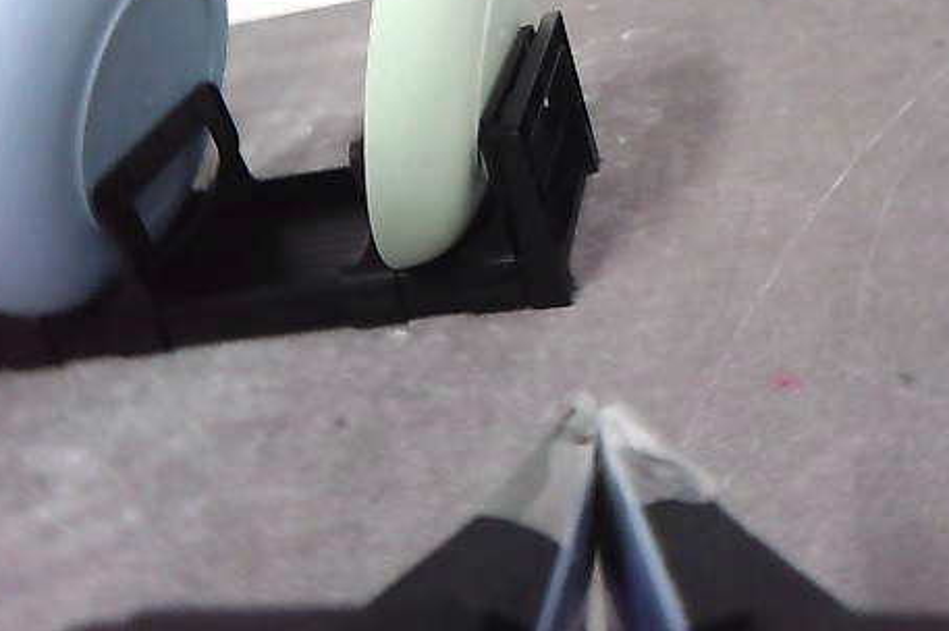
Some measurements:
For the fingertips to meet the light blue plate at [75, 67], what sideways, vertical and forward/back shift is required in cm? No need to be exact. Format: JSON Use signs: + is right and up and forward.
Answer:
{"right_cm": -18, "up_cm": 1, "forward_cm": 22}
